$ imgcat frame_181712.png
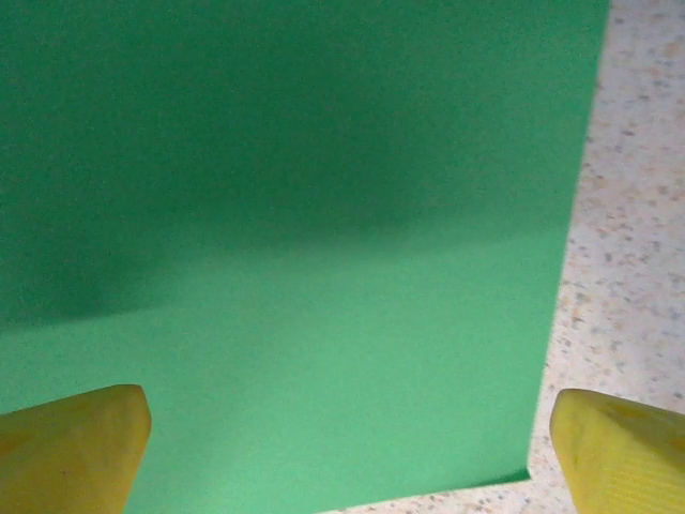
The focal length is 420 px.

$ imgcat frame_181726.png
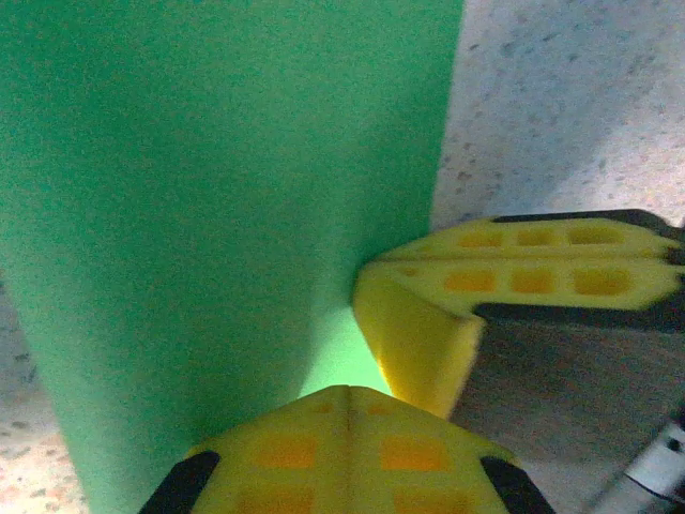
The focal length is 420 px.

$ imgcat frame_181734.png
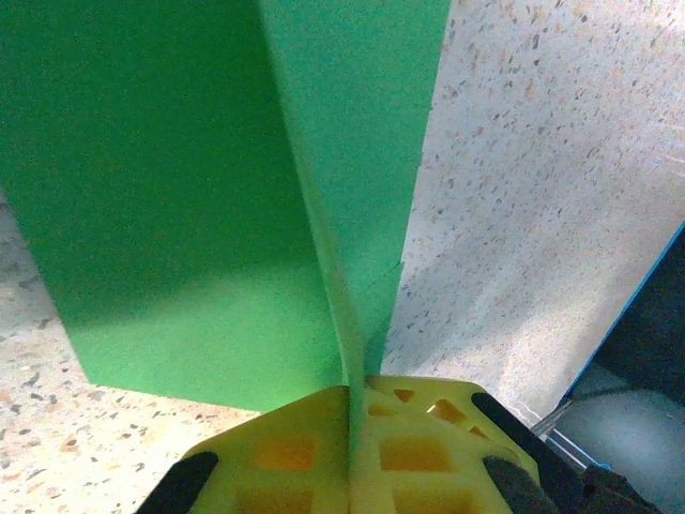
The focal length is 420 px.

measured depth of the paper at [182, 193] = 8.1cm.
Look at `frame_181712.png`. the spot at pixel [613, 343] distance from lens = 15.4cm.
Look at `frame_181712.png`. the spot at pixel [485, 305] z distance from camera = 13.7cm.
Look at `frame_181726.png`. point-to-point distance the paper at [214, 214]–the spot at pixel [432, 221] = 5.8cm.
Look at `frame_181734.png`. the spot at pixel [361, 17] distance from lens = 8.8cm.
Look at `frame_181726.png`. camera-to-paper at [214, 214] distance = 7.8cm.
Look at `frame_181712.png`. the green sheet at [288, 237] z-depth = 11.7cm.
